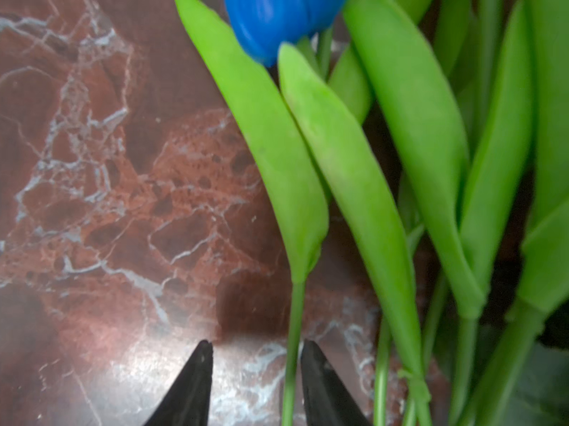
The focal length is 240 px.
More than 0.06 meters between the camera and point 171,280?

Yep.

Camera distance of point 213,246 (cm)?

10

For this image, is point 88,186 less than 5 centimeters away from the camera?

Nope.

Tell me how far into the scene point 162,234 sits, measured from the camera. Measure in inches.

4

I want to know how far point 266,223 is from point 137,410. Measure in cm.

10

